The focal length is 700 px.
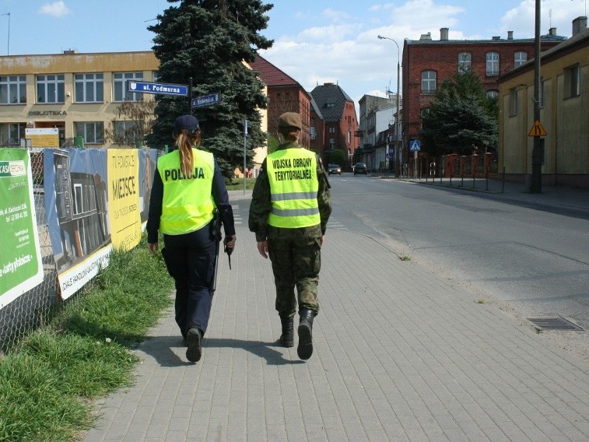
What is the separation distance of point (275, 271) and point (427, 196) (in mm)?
23447

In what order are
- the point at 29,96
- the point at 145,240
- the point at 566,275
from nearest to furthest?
the point at 566,275 → the point at 145,240 → the point at 29,96

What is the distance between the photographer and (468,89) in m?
58.8

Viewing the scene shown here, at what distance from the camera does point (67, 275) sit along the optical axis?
21.3 ft

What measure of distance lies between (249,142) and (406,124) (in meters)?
38.9

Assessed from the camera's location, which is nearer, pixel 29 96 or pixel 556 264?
pixel 556 264

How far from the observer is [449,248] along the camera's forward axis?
1278cm

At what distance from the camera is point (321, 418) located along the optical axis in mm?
4245

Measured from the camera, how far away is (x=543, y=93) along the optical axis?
36623 millimetres

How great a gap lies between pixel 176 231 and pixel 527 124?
1424 inches

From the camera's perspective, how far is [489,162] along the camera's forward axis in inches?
1895

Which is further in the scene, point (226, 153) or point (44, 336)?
point (226, 153)

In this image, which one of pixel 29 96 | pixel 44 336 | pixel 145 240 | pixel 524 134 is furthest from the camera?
pixel 29 96

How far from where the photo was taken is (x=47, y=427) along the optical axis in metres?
3.83

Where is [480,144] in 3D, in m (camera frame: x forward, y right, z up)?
(57.44, 15.23, 6.28)

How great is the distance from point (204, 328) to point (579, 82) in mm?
30677

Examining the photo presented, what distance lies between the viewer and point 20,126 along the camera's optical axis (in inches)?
2269

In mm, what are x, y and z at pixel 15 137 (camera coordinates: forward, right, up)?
(57744, -23160, 6954)

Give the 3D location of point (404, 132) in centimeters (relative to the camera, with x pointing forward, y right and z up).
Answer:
(7041, 1103, 888)

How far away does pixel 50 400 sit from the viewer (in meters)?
4.14

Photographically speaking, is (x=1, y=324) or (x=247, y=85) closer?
(x=1, y=324)

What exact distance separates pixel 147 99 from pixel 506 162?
23.0m

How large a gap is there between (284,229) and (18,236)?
2.00 meters
